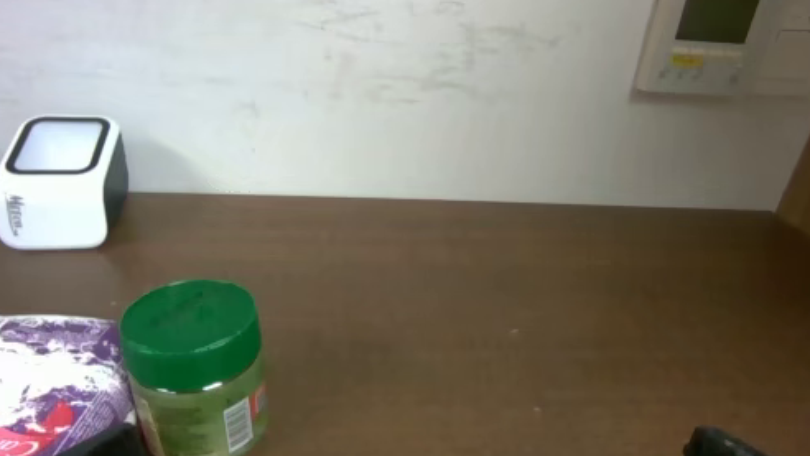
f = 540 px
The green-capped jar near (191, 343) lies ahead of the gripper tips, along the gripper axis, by 0.142 meters.
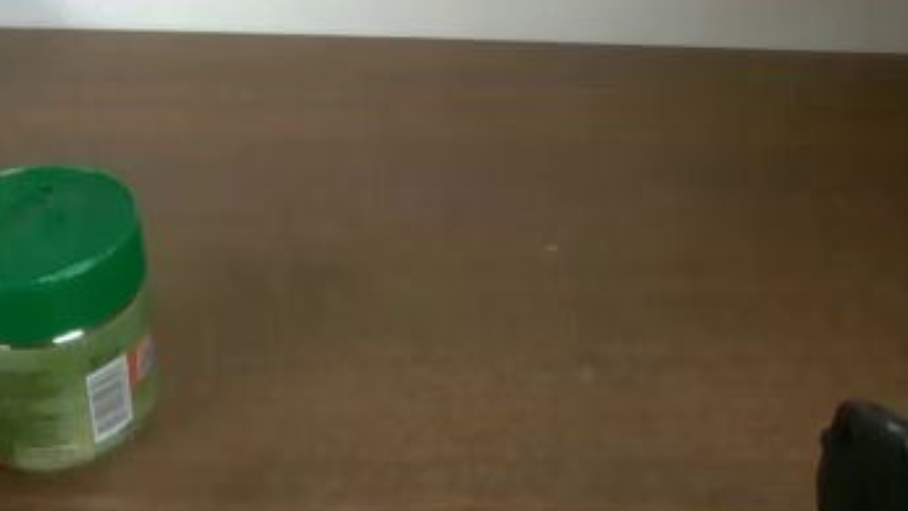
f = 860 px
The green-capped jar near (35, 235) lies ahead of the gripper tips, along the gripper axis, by 0.155 meters.
